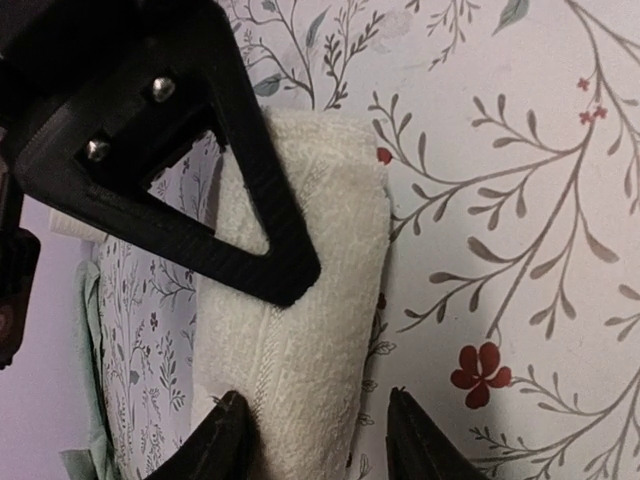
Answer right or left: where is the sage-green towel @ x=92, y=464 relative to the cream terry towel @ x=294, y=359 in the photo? left
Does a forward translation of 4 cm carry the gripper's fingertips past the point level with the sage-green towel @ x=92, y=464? no
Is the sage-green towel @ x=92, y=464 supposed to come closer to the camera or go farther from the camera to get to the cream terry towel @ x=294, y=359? closer
